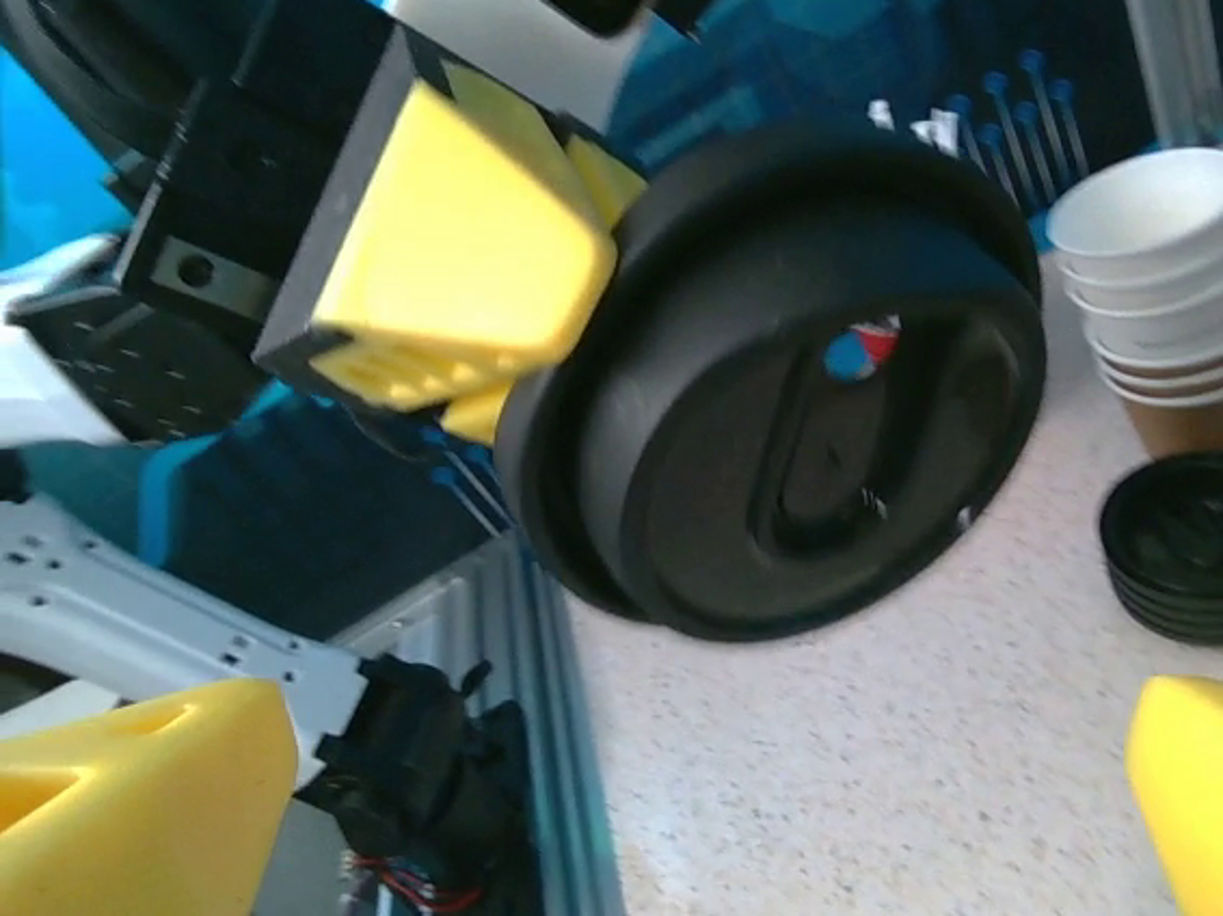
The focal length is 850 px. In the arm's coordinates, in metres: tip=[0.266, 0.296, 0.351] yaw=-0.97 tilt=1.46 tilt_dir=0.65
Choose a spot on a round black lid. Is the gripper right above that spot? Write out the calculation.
Round black lid: pixel (800, 398)
Where the gripper would land: below the picture
Offset right in the picture ≈ 0.020 m
Offset up in the picture ≈ 0.033 m
Picture right, in the arm's axes = (cos(yaw), sin(yaw)) = (cos(-0.97), sin(-0.97)) = (0.565, -0.825)
Picture up, in the arm's axes = (-sin(yaw), cos(yaw)) = (0.825, 0.565)
Move = offset right × picture right + offset up × picture up = 0.020 × (0.565, -0.825) + 0.033 × (0.825, 0.565) = (0.039, 0.002) m
Goal = tip + move = (0.266, 0.296) + (0.039, 0.002) = (0.305, 0.298) m
Distance to move = √(0.039² + 0.002²) = 0.039 m
Lined up (within 0.02 m)? 0.039 ≥ 0.02, so no
